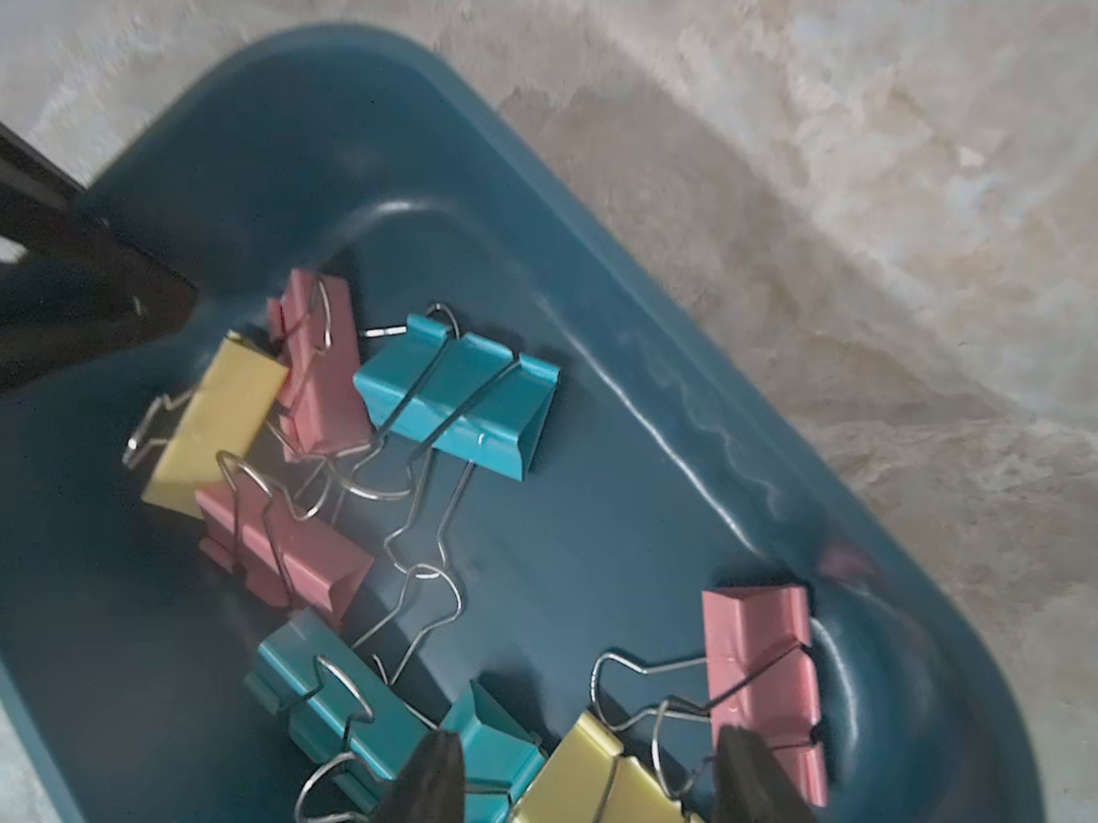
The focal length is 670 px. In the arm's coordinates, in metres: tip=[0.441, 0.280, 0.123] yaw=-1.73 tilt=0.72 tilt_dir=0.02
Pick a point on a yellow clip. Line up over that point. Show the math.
Yellow clip: at (611, 809)
Where the gripper would land: (644, 658)
Error right in the image ~ -0.008 m
Error up in the image ~ -0.033 m
Image right, in the arm's axes = (cos(yaw), sin(yaw)) = (cos(-1.73), sin(-1.73)) = (-0.159, -0.987)
Image up, in the arm's axes = (-sin(yaw), cos(yaw)) = (0.987, -0.159)
Move = error right * image right + error up * image up = -0.008 * (-0.159, -0.987) + (-0.033) * (0.987, -0.159) = (-0.031, 0.013) m
Goal = tip + move = (0.441, 0.280) + (-0.031, 0.013) = (0.410, 0.293) m
Length of the move = sqrt((-0.031)**2 + 0.013**2) = 0.034 m
Lined up before moving (within 0.02 m)? 0.034 >= 0.02, so no
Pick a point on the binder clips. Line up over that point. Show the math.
Binder clips: at (459, 389)
Where the gripper would land: (644, 658)
Error right in the image ~ -0.050 m
Error up in the image ~ 0.070 m
Image right, in the arm's axes = (cos(yaw), sin(yaw)) = (cos(-1.73), sin(-1.73)) = (-0.159, -0.987)
Image up, in the arm's axes = (-sin(yaw), cos(yaw)) = (0.987, -0.159)
Move = error right * image right + error up * image up = -0.050 * (-0.159, -0.987) + 0.070 * (0.987, -0.159) = (0.077, 0.038) m
Goal = tip + move = (0.441, 0.280) + (0.077, 0.038) = (0.518, 0.318) m
Length of the move = sqrt(0.077**2 + 0.038**2) = 0.086 m
Lined up before moving (within 0.02 m)? 0.086 >= 0.02, so no
